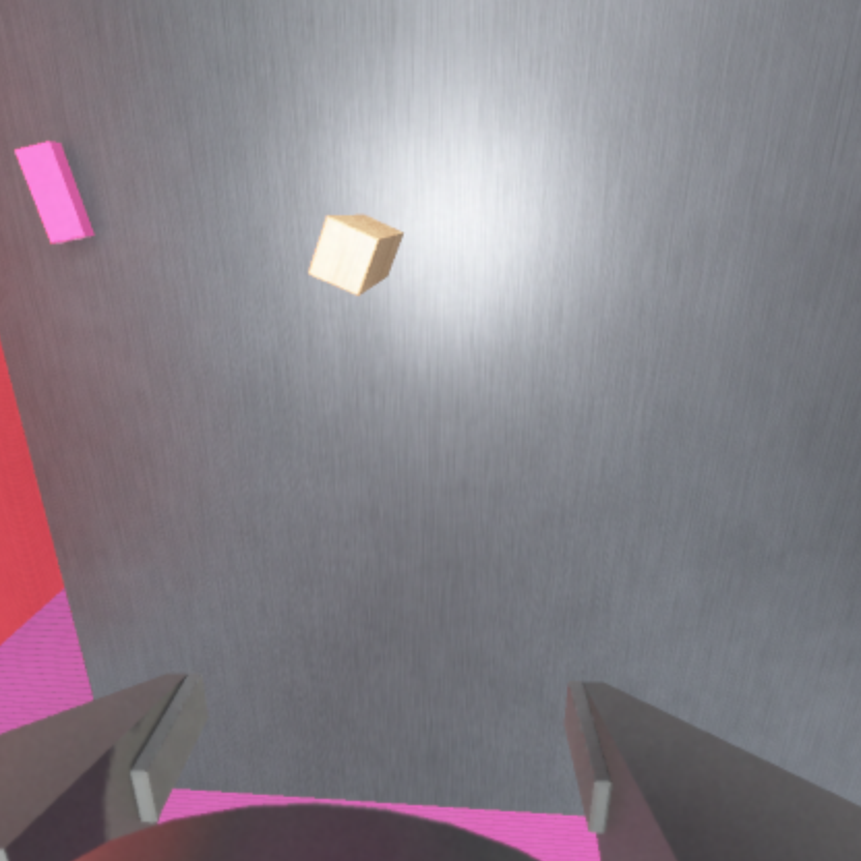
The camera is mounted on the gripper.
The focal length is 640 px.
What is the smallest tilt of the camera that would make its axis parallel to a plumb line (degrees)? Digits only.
19
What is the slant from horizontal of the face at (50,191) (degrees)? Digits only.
0
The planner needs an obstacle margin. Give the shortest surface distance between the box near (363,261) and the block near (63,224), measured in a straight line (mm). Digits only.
157
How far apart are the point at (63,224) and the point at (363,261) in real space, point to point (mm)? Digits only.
213
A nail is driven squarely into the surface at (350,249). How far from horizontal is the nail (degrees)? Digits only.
90
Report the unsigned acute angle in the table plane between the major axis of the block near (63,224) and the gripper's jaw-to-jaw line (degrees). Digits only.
79
